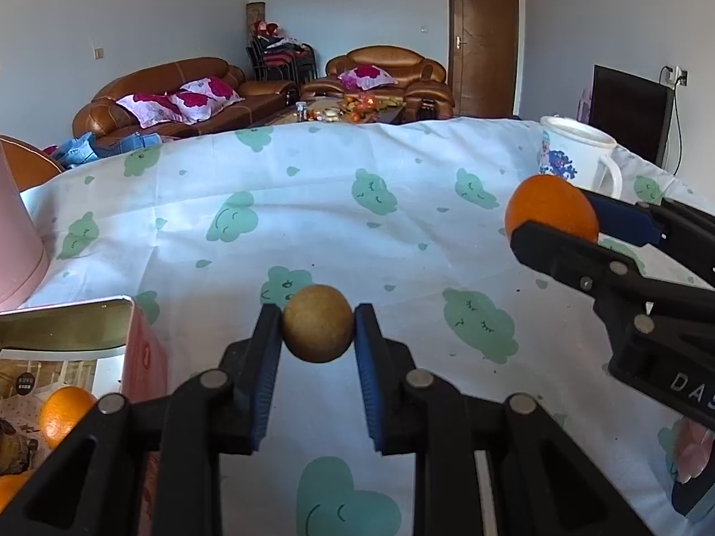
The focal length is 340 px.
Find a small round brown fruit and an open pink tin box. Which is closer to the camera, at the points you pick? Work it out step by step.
Small round brown fruit: pixel (318, 329), depth ≈ 10.4 cm
Open pink tin box: pixel (47, 318), depth ≈ 15.8 cm
Comparison: 10.4 < 15.8
Answer: small round brown fruit
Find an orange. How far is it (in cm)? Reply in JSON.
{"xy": [551, 206], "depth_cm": 11.5}
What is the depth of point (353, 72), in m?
3.22
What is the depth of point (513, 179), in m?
0.37
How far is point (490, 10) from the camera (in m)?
3.07
